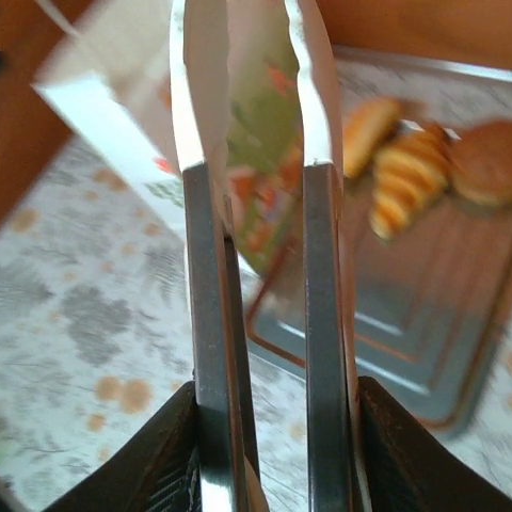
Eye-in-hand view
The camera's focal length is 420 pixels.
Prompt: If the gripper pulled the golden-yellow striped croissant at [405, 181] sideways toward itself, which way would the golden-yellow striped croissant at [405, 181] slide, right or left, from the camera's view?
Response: left

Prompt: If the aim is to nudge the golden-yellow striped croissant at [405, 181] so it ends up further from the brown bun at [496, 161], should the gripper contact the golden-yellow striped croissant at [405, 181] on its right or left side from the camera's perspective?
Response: right

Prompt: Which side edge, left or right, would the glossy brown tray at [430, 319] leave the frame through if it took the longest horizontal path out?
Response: left

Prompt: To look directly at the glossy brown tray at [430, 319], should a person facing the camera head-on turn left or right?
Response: left

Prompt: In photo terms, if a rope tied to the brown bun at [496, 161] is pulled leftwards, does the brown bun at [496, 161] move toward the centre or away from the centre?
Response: toward the centre

